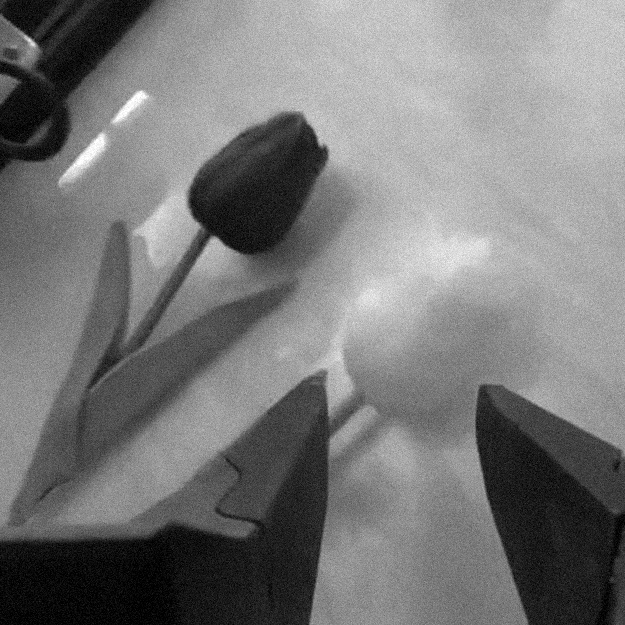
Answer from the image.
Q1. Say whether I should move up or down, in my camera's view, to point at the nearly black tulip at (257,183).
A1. Up.

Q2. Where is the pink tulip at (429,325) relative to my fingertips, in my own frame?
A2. Right: 0.006 m / up: 0.005 m / forward: 0.030 m.

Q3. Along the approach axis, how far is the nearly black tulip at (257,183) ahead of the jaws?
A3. 0.068 m.

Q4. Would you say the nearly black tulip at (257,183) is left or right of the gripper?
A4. Left.

